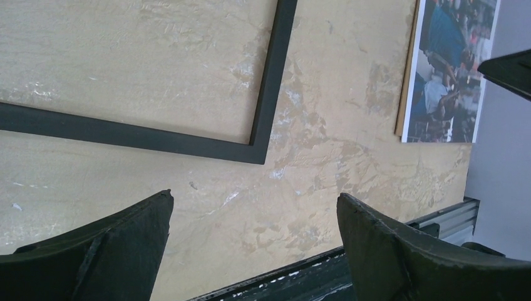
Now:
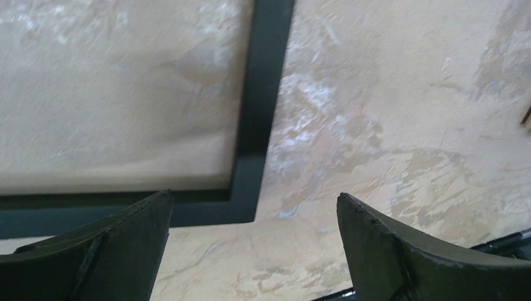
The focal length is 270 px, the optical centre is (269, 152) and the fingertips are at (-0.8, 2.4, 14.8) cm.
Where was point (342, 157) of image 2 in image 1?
[307, 137]
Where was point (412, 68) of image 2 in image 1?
[336, 91]
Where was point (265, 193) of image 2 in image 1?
[266, 155]
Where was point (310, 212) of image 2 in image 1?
[290, 175]
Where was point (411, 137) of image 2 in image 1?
[340, 131]
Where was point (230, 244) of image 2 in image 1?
[243, 193]
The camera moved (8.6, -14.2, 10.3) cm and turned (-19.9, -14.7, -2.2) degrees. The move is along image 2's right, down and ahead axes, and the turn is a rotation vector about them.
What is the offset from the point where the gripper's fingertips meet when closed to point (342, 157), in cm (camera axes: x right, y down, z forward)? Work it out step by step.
Same point in image 1: (307, 137)
Lens distortion: small
Without the rotation = (307, 137) rotated by (19.9, 14.7, 2.2) degrees = (392, 34)
Parallax in y = 34 - 157 = -123 px
Pixels from centre = 34 - 152 = -118 px
Depth = (focal length × move down - pixels from centre × move ahead) / parallax = (270 × (-14.2) - (-118) × 10.3) / (-123) = (-3834 - (-1215.4)) / (-123) = -2618.6 / (-123) = 21.3 cm
Right of the camera = (x - centre x) × depth / focal length = (342 - 269) × 21.3 / 270 = 5.8 cm
Down from the camera = (y - centre y) × depth / focal length = (157 - 152) × 21.3 / 270 = 0.4 cm
From the fingertips = (right, down, depth) - fingertips = (5.8, 0.4, 21.3) - (-0.8, 2.4, 14.8) = (6.6, -2.0, 6.5) cm
Between the fingers? no
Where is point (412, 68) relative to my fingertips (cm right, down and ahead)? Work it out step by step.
Same point in image 1: (336, 91)
Lens distortion: small
Without the rotation = (336, 91) rotated by (19.9, 14.7, 2.2) degrees = (442, -31)
Parallax in y = -31 - 68 = -99 px
Pixels from centre = -31 - 152 = -183 px
Depth = (focal length × move down - pixels from centre × move ahead) / parallax = (270 × (-14.2) - (-183) × 10.3) / (-99) = (-3834 - (-1884.9)) / (-99) = -1949.1 / (-99) = 19.7 cm
Right of the camera = (x - centre x) × depth / focal length = (412 - 269) × 19.7 / 270 = 10.4 cm
Down from the camera = (y - centre y) × depth / focal length = (68 - 152) × 19.7 / 270 = -6.1 cm
From the fingertips = (right, down, depth) - fingertips = (10.4, -6.1, 19.7) - (-0.8, 2.4, 14.8) = (11.2, -8.5, 4.9) cm
Between the fingers? no
